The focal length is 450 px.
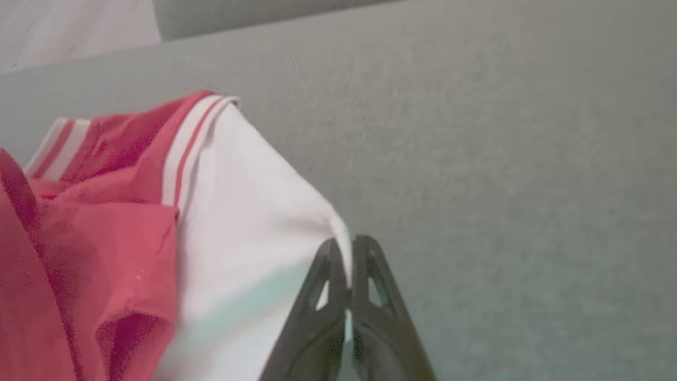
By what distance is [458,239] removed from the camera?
17.7 centimetres

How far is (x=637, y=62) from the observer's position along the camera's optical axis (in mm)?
215

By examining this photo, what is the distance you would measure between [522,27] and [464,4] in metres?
0.05

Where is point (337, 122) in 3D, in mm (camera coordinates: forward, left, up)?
(232, 0, 35)

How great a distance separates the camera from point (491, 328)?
155 millimetres

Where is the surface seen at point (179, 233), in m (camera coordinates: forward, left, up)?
(0.155, 0.055, -0.015)

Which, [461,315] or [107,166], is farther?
[107,166]

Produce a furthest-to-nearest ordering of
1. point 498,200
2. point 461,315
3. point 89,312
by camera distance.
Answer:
point 498,200 > point 461,315 > point 89,312

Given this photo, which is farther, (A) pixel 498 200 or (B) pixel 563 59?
(B) pixel 563 59

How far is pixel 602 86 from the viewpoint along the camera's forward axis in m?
0.21

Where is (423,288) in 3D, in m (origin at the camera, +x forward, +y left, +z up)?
(0.168, -0.033, -0.037)

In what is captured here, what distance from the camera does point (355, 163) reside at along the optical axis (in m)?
0.21

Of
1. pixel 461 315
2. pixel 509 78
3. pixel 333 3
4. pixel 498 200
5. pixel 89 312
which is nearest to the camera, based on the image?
pixel 89 312

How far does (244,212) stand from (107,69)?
0.25 metres

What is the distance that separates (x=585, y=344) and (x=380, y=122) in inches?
5.19

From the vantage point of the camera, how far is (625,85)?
0.21 meters

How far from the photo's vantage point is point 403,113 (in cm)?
22.5

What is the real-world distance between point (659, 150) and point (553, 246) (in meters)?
0.07

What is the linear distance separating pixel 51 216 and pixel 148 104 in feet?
0.46

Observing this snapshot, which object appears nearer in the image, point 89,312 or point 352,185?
point 89,312

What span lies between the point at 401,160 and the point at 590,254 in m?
0.09

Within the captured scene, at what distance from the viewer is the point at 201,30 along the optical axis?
0.50m

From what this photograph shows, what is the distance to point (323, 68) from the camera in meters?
0.27
